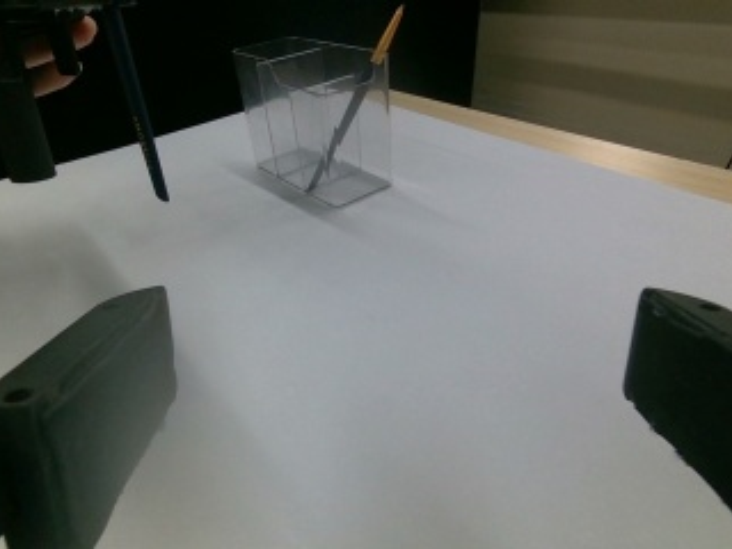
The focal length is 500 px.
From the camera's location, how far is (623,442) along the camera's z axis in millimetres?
194

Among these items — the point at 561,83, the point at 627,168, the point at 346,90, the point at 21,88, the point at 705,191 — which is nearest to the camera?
the point at 21,88

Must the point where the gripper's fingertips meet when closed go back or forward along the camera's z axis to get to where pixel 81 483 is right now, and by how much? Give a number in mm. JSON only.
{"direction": "back", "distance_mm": 54}

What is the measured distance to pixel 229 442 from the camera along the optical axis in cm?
20.7

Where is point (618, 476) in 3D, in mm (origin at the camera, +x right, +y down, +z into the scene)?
(92, 74, 182)

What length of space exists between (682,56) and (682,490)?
136.4 cm

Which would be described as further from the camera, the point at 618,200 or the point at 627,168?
the point at 627,168

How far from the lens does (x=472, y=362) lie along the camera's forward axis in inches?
9.22

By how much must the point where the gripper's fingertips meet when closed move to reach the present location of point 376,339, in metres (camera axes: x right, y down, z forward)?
(-0.001, 0.027, 0.140)

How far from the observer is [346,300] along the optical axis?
0.280 m

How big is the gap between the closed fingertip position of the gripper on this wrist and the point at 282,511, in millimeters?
111

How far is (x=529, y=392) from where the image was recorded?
0.713 ft

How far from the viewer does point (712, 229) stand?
311 mm

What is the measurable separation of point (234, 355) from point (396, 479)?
0.106 m

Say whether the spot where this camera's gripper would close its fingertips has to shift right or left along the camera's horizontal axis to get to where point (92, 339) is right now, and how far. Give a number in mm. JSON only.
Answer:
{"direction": "left", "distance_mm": 41}

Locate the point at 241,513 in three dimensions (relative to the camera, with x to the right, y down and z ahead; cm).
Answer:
(-4.6, 8.8, 18.1)

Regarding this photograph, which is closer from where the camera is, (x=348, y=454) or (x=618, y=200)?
(x=348, y=454)

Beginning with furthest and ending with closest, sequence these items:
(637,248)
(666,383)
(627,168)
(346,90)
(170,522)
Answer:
(627,168)
(346,90)
(637,248)
(170,522)
(666,383)

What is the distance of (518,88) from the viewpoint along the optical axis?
1537mm

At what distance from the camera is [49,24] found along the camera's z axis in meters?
0.238

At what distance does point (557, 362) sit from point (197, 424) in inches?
6.46

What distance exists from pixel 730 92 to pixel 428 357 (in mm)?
1341

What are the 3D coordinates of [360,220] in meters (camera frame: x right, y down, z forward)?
(-0.004, -0.038, 0.355)

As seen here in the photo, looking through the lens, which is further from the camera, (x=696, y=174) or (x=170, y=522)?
(x=696, y=174)

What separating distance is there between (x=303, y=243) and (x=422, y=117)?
255 mm

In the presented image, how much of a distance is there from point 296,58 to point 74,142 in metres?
0.530

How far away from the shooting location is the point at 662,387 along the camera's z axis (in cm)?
8.3
